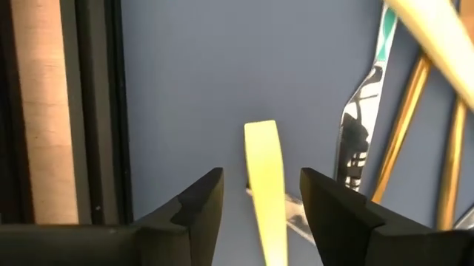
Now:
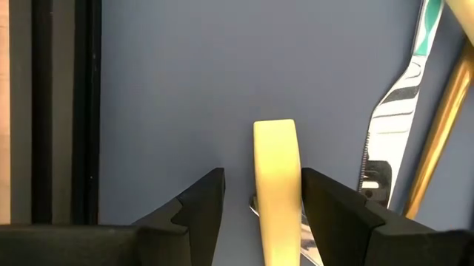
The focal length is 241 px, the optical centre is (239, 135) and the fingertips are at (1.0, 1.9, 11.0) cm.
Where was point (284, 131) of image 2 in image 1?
[268, 131]
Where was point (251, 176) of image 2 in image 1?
[244, 168]
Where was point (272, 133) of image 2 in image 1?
[258, 133]
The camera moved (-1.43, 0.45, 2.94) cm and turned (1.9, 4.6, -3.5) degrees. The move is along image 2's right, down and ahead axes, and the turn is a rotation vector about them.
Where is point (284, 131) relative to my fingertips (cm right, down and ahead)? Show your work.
Match in image 1: (268, 131)
Lens distortion: small
Corrected for the turn = (268, 131) rotated by (-1.9, -4.6, 3.5) degrees = (248, 140)
Shift in x = 248 − 284 = -36 px
Pixels from centre = 248 − 239 = 9 px
Depth = (focal length × move right − pixels from centre × move ahead) ÷ shift = (241 × (-1.43) − 9 × 2.94) ÷ (-36) = (-344.63 − 26.46) ÷ (-36) = -371.09 ÷ (-36) = 10.3 cm
Right of the camera = (x − centre x) × depth ÷ focal length = (284 − 239) × 10.3 ÷ 241 = 1.9 cm
Down from the camera = (y − centre y) × depth ÷ focal length = (131 − 135) × 10.3 ÷ 241 = -0.2 cm
From the fingertips = (right, down, depth) − fingertips = (1.9, -0.2, 10.3) − (1.0, 1.9, 11.0) = (0.9, -2.1, -0.7) cm
Between the fingers? no
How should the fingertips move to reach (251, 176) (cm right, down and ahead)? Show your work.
Match in image 1: (244, 168)
Lens distortion: small
Corrected for the turn = (244, 168) rotated by (-1.9, -4.6, 3.5) degrees = (222, 176)
Shift in x = 222 − 251 = -29 px
Pixels from centre = 222 − 239 = -17 px
Depth = (focal length × move right − pixels from centre × move ahead) ÷ shift = (241 × (-1.43) − (-17) × 2.94) ÷ (-29) = (-344.63 − (-49.98)) ÷ (-29) = -294.65 ÷ (-29) = 10.2 cm
Right of the camera = (x − centre x) × depth ÷ focal length = (251 − 239) × 10.2 ÷ 241 = 0.5 cm
Down from the camera = (y − centre y) × depth ÷ focal length = (176 − 135) × 10.2 ÷ 241 = 1.7 cm
From the fingertips = (right, down, depth) − fingertips = (0.5, 1.7, 10.2) − (1.0, 1.9, 11.0) = (-0.5, -0.2, -0.8) cm
Between the fingers? yes
